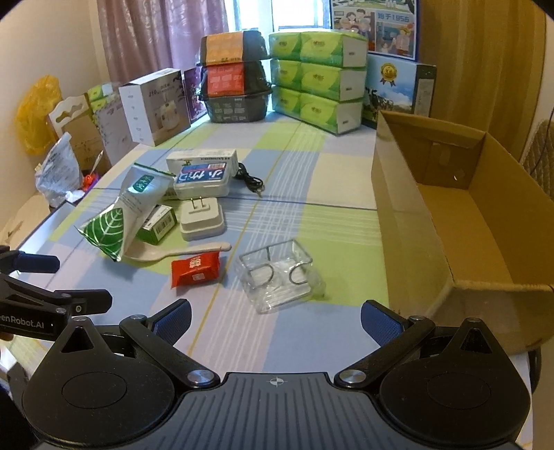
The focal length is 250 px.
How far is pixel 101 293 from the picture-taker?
6.67 inches

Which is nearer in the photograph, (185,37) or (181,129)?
(181,129)

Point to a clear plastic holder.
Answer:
(279, 279)

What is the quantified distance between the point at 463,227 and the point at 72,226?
0.712 metres

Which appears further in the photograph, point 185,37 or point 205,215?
point 185,37

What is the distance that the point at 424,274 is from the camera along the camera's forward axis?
0.169 m

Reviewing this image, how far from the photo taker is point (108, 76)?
4.513ft

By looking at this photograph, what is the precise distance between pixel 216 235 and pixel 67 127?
123.6 cm

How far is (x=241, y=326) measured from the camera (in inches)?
10.19

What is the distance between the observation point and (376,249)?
32.5 centimetres

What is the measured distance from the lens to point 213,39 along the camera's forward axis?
50.6 cm

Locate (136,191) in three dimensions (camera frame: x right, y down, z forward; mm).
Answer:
(-204, -70, 334)

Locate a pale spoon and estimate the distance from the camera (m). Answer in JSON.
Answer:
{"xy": [180, 252], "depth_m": 0.336}

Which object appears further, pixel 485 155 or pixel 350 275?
pixel 485 155

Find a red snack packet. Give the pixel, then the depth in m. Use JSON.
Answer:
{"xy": [196, 268], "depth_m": 0.288}

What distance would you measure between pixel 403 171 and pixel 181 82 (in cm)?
62.5

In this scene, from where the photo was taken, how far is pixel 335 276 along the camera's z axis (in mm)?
299

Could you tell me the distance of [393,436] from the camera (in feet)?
0.118

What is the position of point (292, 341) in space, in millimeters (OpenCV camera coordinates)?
(16, 101, 244)

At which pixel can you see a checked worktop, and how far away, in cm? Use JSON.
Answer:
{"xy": [312, 194], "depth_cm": 41.5}

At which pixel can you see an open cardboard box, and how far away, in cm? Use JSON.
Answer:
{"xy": [461, 222], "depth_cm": 34.7}

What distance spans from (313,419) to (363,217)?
1.163 feet
